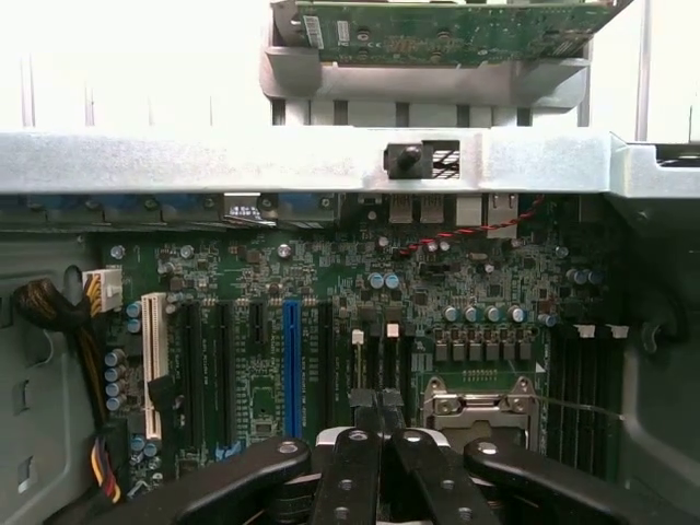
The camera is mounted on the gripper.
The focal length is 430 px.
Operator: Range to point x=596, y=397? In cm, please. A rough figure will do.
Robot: Point x=596, y=397 sits about 27 cm away.
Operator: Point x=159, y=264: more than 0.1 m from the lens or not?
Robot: yes
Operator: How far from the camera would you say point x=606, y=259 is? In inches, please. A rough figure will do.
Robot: I'd say 11 in.
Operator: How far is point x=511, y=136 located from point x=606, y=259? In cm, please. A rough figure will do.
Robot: About 20 cm apart.
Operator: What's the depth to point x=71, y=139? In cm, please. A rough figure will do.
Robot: Point x=71, y=139 sits about 11 cm away.
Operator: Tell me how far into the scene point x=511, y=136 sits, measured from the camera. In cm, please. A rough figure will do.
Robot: Maybe 11 cm.
